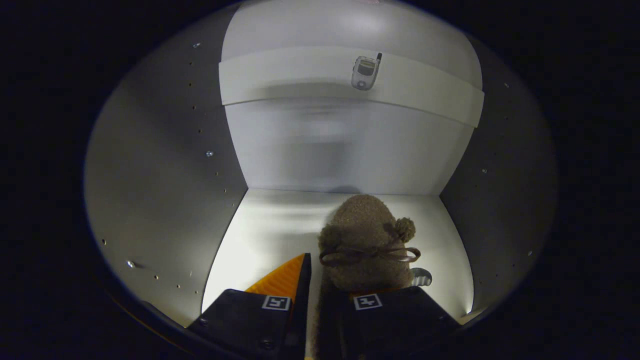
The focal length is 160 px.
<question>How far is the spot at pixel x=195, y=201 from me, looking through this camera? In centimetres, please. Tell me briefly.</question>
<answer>Relative to the camera, the spot at pixel x=195, y=201 sits at a depth of 13.1 centimetres.</answer>
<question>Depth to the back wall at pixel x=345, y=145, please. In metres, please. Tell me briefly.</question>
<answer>The back wall at pixel x=345, y=145 is at a depth of 0.195 metres.</answer>
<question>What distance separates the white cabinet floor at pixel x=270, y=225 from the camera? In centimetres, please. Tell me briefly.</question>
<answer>The white cabinet floor at pixel x=270, y=225 appears at a camera distance of 19.9 centimetres.</answer>
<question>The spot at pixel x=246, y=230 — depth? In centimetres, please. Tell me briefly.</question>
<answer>From where the picture was taken, the spot at pixel x=246, y=230 is about 19.1 centimetres away.</answer>
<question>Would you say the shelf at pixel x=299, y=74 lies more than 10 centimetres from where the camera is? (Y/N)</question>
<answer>Y</answer>
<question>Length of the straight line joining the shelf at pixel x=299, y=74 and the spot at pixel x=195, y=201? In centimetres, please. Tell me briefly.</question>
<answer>Straight-line distance, the shelf at pixel x=299, y=74 to the spot at pixel x=195, y=201: 18.5 centimetres.</answer>
